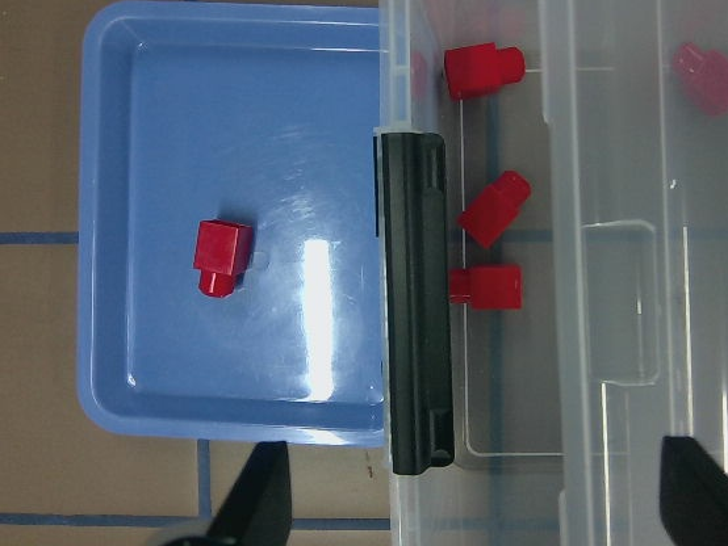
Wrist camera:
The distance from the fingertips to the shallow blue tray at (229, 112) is 39.8 cm.
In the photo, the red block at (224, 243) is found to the left of the gripper.
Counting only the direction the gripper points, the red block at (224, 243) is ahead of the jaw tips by 30.2 cm.
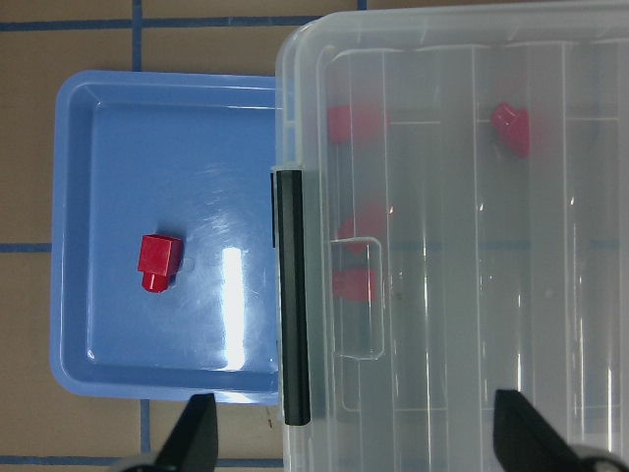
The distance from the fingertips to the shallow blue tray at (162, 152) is 39.9 cm.
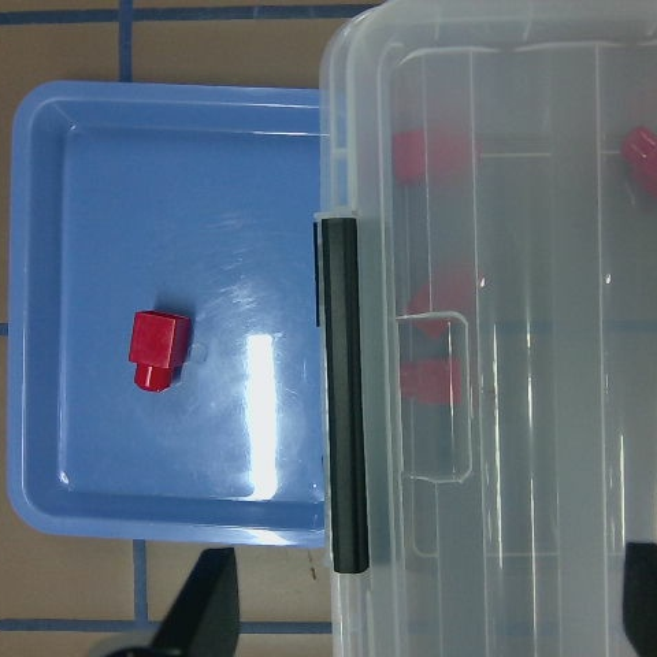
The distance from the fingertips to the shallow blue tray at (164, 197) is 40.0 cm.
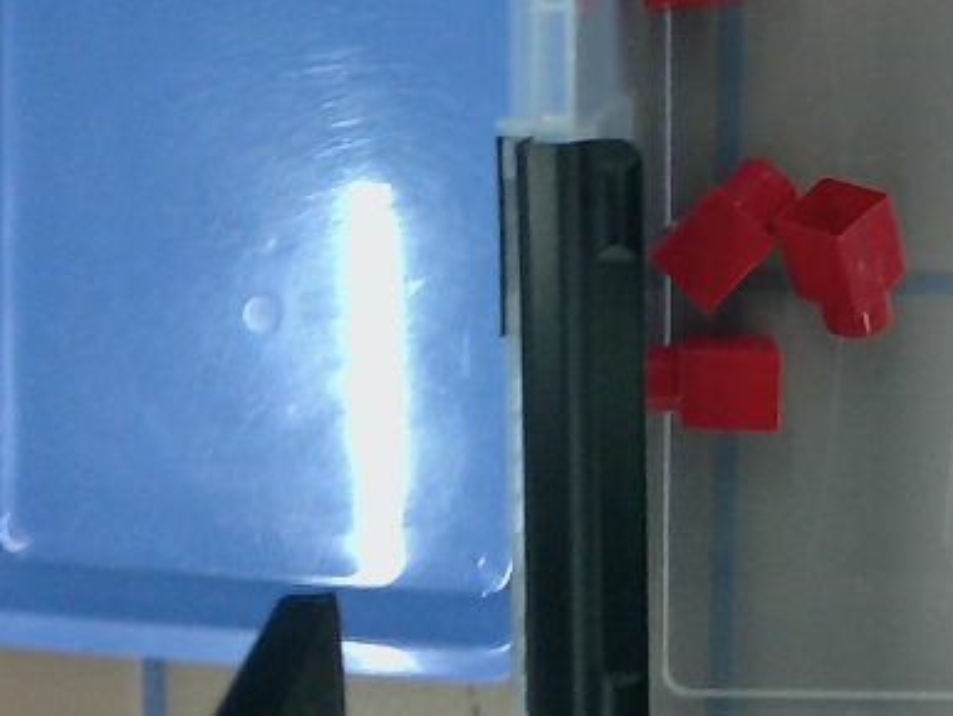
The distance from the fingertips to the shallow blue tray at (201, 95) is 36.1 cm.
